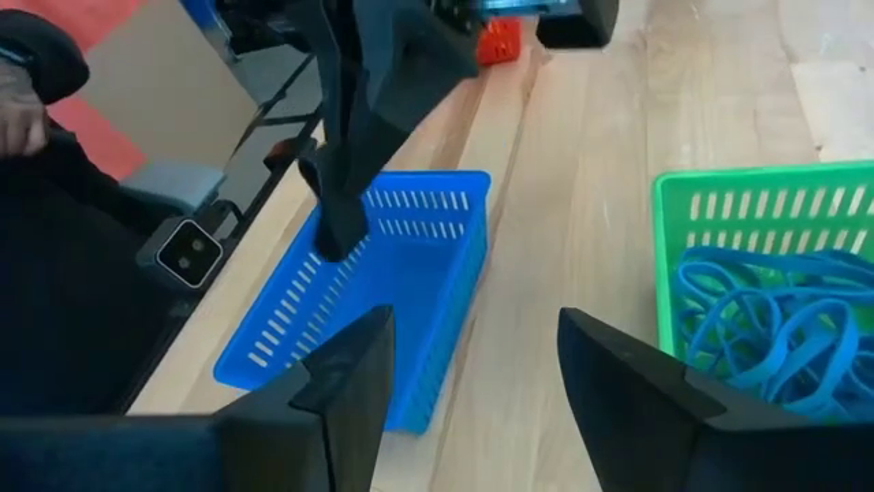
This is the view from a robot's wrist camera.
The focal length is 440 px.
**Does the green basket near (779, 211) appear on the left or right relative to the tool tip? Tell me briefly.**
Right, I think.

**How far is the blue basket near (411, 268) in front of your fingers, counting only the direction they point? [centimetres] Tell me briefly.**
Roughly 18.1 cm ahead of the tips.

**How far do I shift left or right to line up with the blue basket near (411, 268)? [centimetres] Tell me briefly.**
2.8 cm left, roughly.

**What's the forward offset of the red basket near (499, 48) from the fingertips along the tool axis? [centimetres] Tell me briefly.**
37.3 cm forward.

**Sideways adjustment for the red basket near (499, 48)? [centimetres] Tell me briefly.**
4.9 cm right, more or less.

**if the hand moves 20 cm straight ahead, does it still fall short of the green basket near (779, 211)
True or false?**
False

